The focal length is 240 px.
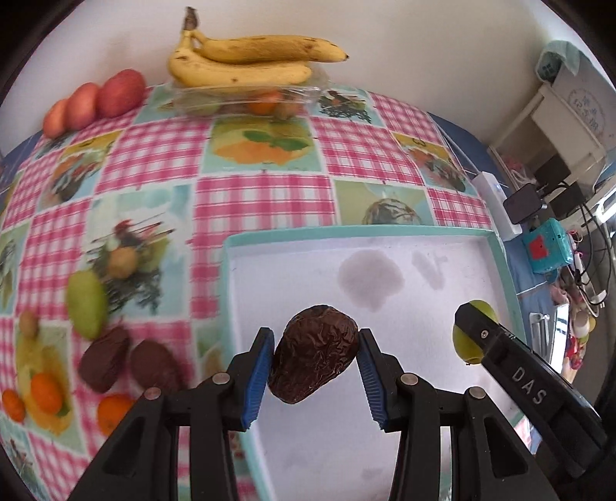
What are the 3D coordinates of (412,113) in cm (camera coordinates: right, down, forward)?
(18.5, -29.0, 33.5)

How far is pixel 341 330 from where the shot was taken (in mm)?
106

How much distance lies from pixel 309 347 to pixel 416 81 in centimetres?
49.0

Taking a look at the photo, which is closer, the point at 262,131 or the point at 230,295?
the point at 230,295

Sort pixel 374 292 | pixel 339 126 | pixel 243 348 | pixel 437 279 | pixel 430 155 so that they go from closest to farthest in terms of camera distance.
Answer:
pixel 243 348, pixel 374 292, pixel 437 279, pixel 339 126, pixel 430 155

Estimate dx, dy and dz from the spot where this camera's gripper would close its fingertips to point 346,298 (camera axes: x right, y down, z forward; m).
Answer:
(0.027, -0.013, 0.050)

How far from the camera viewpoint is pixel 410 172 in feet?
0.82

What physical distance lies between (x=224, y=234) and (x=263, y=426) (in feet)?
0.48

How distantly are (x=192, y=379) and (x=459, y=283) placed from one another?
259 mm

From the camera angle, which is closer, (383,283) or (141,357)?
(141,357)

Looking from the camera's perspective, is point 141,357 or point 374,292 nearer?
point 141,357

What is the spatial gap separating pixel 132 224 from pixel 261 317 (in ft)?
0.46

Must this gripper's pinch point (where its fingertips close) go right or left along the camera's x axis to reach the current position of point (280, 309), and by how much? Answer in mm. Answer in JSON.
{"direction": "left", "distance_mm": 22}

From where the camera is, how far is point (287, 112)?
23.2cm

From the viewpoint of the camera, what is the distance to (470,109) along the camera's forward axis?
353 mm

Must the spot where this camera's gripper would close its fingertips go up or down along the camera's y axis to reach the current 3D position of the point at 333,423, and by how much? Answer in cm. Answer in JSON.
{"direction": "down", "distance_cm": 7.4}

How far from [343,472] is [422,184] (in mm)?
302

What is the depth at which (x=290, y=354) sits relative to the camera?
104 mm

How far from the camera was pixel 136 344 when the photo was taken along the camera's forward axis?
13.3cm

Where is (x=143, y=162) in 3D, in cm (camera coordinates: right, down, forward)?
(-17.4, -11.2, 17.9)

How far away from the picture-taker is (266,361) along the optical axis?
3.93 inches

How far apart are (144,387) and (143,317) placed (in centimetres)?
5.5

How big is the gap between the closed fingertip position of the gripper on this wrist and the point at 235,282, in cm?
7.1

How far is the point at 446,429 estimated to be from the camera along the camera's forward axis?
0.504ft

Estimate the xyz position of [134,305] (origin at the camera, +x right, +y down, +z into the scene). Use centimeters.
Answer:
(-13.5, 2.6, 14.2)

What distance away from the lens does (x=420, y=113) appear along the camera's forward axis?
1.128ft

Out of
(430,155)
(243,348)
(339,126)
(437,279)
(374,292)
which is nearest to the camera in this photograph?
(243,348)
